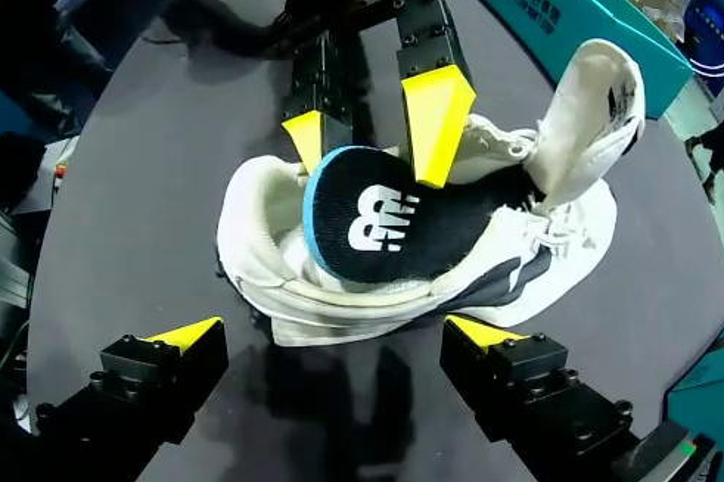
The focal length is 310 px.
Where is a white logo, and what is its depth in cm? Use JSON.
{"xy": [381, 207], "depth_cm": 12.1}
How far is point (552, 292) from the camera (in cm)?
17.1
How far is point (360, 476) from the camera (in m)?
0.144
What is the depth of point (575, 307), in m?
0.189
